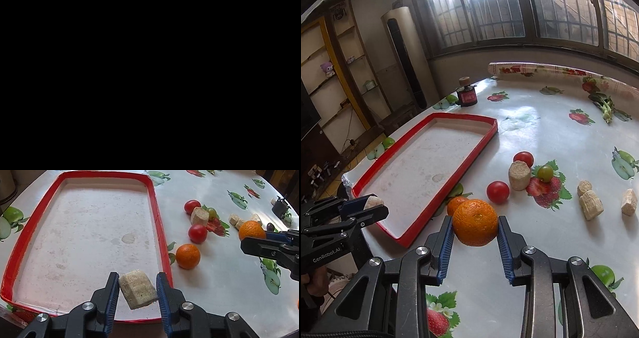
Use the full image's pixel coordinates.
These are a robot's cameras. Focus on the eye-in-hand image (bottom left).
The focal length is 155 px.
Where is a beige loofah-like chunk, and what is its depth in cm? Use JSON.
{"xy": [136, 289], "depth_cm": 10.5}
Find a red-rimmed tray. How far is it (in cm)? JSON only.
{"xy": [19, 245], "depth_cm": 17.3}
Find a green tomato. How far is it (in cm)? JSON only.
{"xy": [211, 213], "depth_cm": 28.9}
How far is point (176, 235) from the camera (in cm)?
26.1
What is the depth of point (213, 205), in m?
0.343
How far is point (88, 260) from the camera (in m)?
0.205
